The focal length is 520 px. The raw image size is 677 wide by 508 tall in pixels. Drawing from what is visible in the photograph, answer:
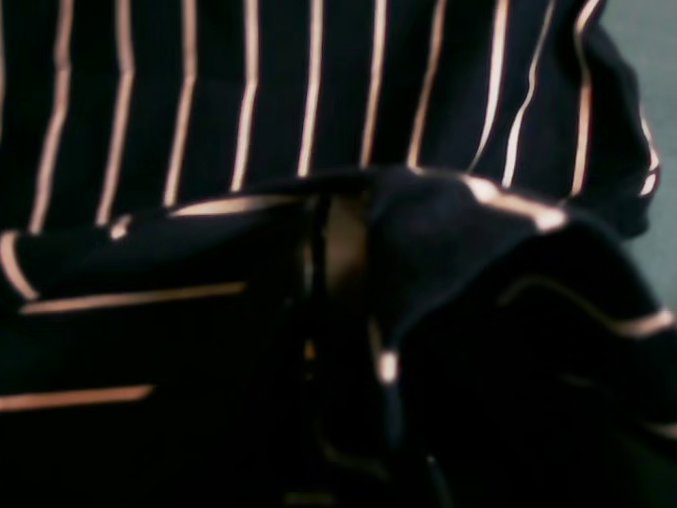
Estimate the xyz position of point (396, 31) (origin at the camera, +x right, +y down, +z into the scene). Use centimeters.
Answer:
(2.5, -9.2, 21.4)

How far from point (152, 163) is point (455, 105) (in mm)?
123

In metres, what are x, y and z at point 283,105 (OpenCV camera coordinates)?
(-0.022, -0.061, 0.214)

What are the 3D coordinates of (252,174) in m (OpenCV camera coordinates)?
(-0.034, -0.032, 0.209)

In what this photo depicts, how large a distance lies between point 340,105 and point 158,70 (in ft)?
0.25

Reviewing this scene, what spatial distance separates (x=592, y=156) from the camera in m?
0.20

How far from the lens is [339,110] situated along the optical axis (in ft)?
0.70

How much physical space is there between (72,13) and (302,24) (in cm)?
9.6

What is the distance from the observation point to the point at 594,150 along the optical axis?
20.3cm

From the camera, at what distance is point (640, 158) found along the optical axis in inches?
7.83

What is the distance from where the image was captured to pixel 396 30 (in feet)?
0.70

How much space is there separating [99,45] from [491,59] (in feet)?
0.53

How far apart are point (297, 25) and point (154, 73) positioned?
6.2 cm

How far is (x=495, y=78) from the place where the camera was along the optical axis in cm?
20.5

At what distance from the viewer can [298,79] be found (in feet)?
0.70

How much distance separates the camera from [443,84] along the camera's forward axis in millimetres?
206

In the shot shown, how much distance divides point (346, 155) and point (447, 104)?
0.148ft

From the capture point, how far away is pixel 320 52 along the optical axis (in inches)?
8.47
